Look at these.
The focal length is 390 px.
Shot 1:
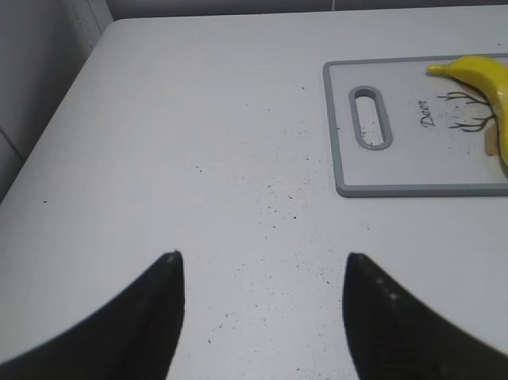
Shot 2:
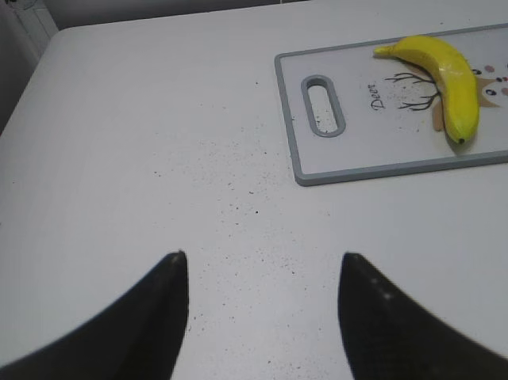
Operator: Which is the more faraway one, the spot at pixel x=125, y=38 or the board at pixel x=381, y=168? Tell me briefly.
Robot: The more distant is the spot at pixel x=125, y=38.
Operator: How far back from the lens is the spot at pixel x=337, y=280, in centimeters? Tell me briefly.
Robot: Around 34.3 cm.
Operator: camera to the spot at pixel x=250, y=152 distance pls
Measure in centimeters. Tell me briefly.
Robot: Close to 44.5 cm.
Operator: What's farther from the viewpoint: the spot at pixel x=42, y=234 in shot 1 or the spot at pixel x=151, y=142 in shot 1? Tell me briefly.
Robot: The spot at pixel x=151, y=142 in shot 1 lies farther out.
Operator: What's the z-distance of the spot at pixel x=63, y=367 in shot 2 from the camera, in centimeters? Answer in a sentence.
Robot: The spot at pixel x=63, y=367 in shot 2 sits about 6.2 cm away.
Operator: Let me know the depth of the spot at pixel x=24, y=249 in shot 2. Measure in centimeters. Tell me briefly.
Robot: Roughly 39.3 cm.
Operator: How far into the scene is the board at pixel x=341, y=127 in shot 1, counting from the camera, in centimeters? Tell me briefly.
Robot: The depth is 46.1 cm.
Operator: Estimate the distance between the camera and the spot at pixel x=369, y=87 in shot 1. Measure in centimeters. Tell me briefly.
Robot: Depth: 49.8 cm.
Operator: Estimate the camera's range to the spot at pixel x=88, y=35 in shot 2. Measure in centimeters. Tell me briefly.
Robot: Roughly 63.4 cm.
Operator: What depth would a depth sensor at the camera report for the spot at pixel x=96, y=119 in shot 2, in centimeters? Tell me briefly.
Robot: Depth: 50.6 cm.
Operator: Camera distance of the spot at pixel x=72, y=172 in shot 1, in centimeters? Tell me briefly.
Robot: I'd say 45.6 cm.
